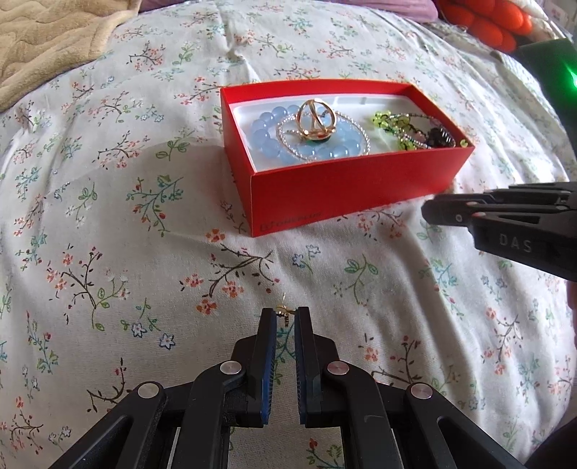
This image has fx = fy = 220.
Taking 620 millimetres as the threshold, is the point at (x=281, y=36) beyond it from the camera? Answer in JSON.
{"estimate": false}

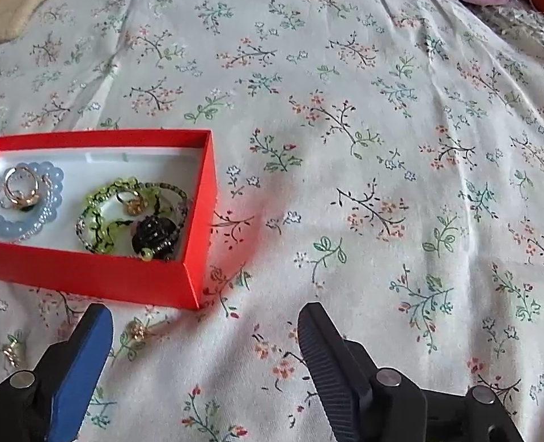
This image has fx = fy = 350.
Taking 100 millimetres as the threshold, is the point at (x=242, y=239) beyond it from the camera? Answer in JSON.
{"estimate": true}

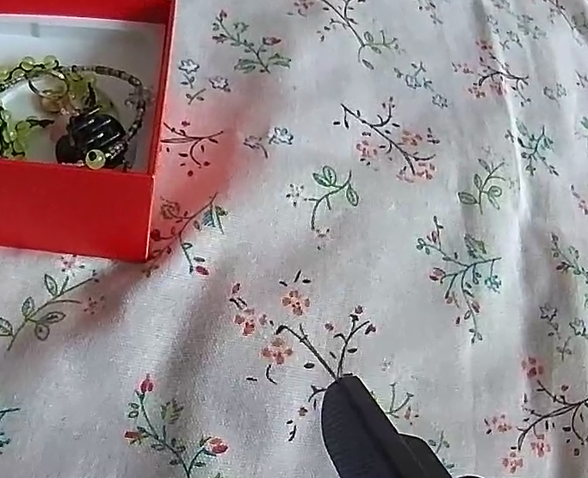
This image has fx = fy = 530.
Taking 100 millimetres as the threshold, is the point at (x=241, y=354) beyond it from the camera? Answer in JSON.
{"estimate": true}

